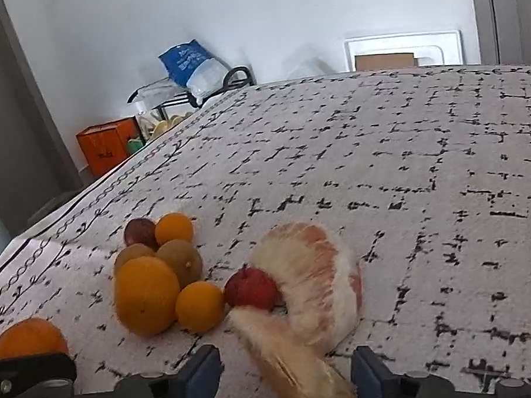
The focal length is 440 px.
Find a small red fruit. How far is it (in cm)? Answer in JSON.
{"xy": [250, 285], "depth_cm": 20.4}
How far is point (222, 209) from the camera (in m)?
0.30
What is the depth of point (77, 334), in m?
0.23
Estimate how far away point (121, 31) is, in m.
1.99
